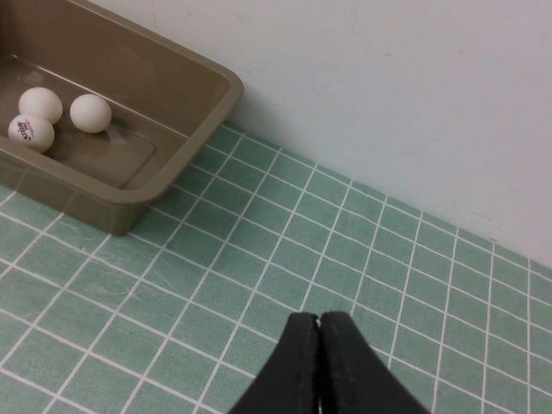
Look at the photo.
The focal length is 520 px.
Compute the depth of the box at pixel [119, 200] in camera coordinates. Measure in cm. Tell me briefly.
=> Roughly 41.2 cm.
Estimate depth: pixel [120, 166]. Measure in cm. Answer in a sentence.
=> That's 55.4 cm.
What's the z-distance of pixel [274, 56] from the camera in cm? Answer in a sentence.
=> The depth is 57.4 cm.
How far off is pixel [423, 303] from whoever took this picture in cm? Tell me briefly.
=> Somewhere near 54.6 cm.
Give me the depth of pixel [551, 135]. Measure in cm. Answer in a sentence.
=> Pixel [551, 135] sits about 52.9 cm away.
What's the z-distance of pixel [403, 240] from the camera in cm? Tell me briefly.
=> 60.2 cm from the camera.
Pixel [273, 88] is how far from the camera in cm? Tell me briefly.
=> Roughly 60.2 cm.
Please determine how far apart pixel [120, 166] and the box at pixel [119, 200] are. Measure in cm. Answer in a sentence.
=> I'd say 15.2 cm.
